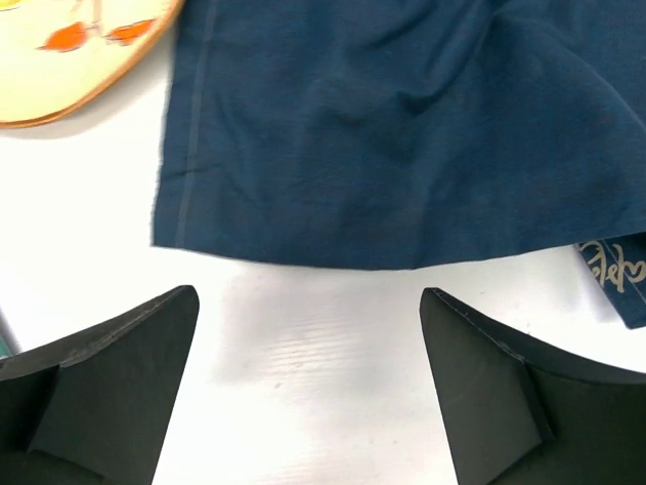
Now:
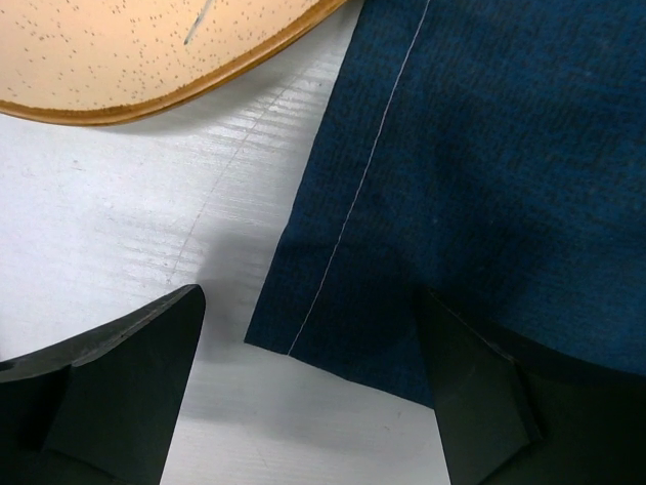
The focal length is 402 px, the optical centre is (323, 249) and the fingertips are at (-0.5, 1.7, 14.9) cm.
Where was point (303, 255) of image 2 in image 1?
[171, 181]
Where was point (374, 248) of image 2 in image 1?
[211, 169]
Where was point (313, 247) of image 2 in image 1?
[175, 175]
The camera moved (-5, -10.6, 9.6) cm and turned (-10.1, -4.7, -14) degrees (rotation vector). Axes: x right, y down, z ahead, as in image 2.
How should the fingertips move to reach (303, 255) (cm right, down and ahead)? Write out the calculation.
In image 1: (171, 181)
Lens distortion: small
With the camera's turn undone = (171, 181) rotated by (10.1, 4.7, 14) degrees = (230, 76)
Disparity in y = 76 - 255 = -179 px
Pixels from centre = 76 - 249 = -173 px
Depth = (focal length * move down - pixels from centre * move ahead) / disparity = (402 * (-10.6) - (-173) * 9.6) / (-179) = (-4261.2 - (-1660.8)) / (-179) = -2600.4 / (-179) = 14.5 cm
Right of the camera = (x - centre x) * depth / focal length = (303 - 323) * 14.5 / 402 = -0.7 cm
Down from the camera = (y - centre y) * depth / focal length = (255 - 249) * 14.5 / 402 = 0.2 cm
Offset = (right, down, depth) - fingertips = (-0.7, 0.2, 14.5) - (-0.5, 1.7, 14.9) = (-0.2, -1.5, -0.4) cm
Between the fingers? maybe
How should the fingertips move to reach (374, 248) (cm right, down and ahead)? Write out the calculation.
In image 1: (211, 169)
Lens distortion: small
With the camera's turn undone = (211, 169) rotated by (10.1, 4.7, 14) degrees = (272, 72)
Disparity in y = 72 - 248 = -176 px
Pixels from centre = 72 - 249 = -177 px
Depth = (focal length * move down - pixels from centre * move ahead) / disparity = (402 * (-10.6) - (-177) * 9.6) / (-176) = (-4261.2 - (-1699.2)) / (-176) = -2562 / (-176) = 14.6 cm
Right of the camera = (x - centre x) * depth / focal length = (374 - 323) * 14.6 / 402 = 1.9 cm
Down from the camera = (y - centre y) * depth / focal length = (248 - 249) * 14.6 / 402 = 0.0 cm
Offset = (right, down, depth) - fingertips = (1.9, 0.0, 14.6) - (-0.5, 1.7, 14.9) = (2.4, -1.7, -0.3) cm
Between the fingers? maybe
